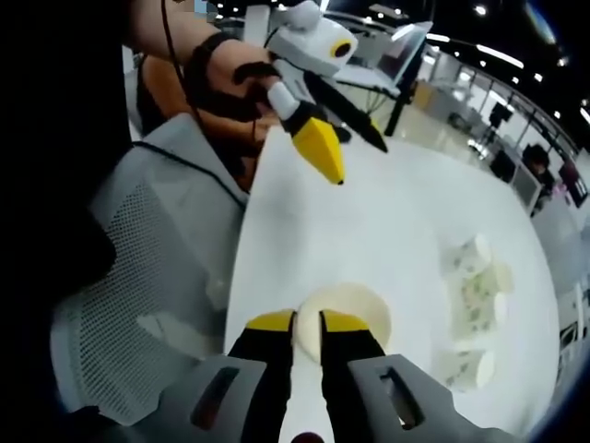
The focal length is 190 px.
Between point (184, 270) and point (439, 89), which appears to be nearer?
point (184, 270)

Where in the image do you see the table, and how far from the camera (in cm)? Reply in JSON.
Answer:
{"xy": [387, 221], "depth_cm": 31.3}

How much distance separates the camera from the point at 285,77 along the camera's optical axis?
131 millimetres

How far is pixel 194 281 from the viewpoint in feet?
0.642

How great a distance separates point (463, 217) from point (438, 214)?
0.097m

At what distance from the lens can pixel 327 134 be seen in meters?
0.122

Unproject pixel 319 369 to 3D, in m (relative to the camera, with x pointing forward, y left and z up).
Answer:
(0.174, -0.016, -0.162)

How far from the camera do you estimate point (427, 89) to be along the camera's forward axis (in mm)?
3143

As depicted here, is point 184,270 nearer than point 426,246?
Yes

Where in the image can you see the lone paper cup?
[474, 369]

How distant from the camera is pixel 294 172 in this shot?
35.9 cm

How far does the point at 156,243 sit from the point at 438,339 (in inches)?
14.71

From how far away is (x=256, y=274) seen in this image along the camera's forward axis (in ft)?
0.770

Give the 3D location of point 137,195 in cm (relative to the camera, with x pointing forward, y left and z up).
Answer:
(13.6, 16.2, 2.8)

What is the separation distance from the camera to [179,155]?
0.185 m

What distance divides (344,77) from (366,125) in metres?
0.304

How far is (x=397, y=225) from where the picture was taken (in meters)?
0.312

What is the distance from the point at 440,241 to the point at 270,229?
304mm

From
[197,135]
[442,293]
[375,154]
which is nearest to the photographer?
[197,135]
